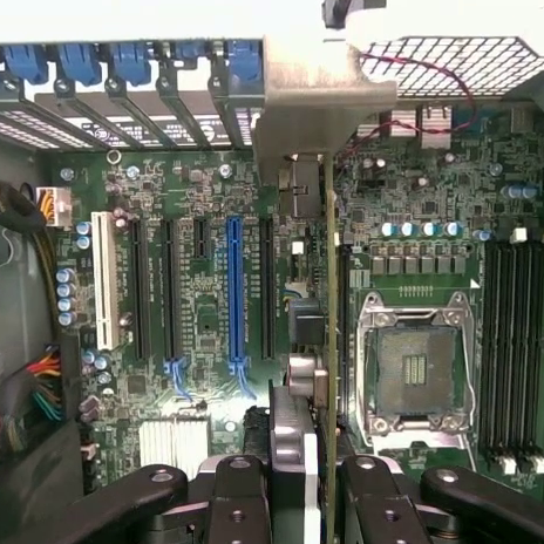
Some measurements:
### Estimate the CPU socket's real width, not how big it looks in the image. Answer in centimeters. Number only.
7.6

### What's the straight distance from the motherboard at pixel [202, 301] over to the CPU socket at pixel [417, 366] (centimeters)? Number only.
14.6

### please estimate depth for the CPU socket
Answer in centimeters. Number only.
30.0

